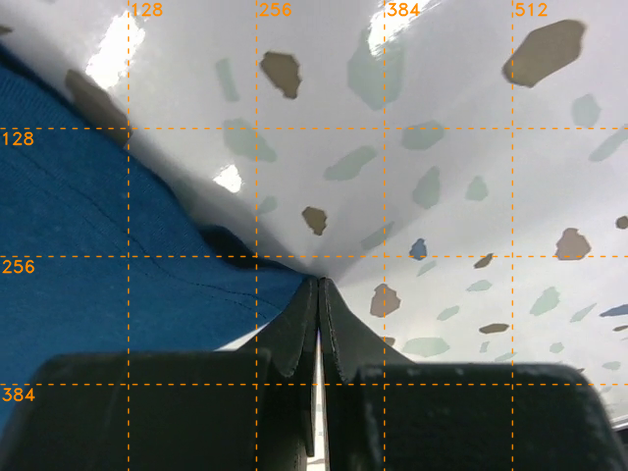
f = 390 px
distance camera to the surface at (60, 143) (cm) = 9.9
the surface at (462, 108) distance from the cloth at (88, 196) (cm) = 10.9
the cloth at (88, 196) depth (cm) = 11.1
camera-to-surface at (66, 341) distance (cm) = 16.5
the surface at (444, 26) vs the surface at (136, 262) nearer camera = surface at (444, 26)
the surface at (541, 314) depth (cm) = 17.7
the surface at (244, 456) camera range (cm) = 3.1
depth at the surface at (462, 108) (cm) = 10.5
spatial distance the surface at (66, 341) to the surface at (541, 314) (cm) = 21.2
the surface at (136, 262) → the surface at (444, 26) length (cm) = 11.7
